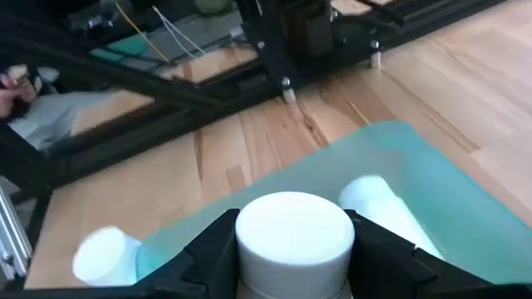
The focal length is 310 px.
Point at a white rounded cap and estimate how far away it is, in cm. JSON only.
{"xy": [295, 230], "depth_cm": 8.6}
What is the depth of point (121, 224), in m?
0.30
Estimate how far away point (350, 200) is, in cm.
20.2
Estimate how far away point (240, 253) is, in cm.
8.6
